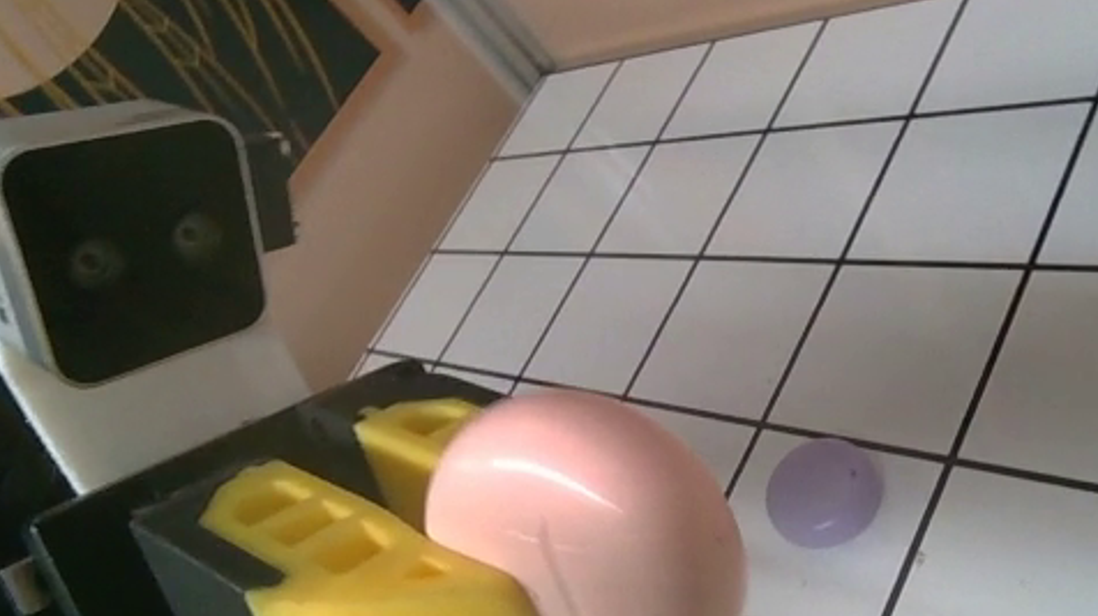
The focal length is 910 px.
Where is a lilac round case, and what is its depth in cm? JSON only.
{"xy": [829, 494], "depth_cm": 38.1}
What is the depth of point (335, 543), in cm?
13.6
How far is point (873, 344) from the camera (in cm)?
43.4
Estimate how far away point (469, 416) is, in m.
0.17
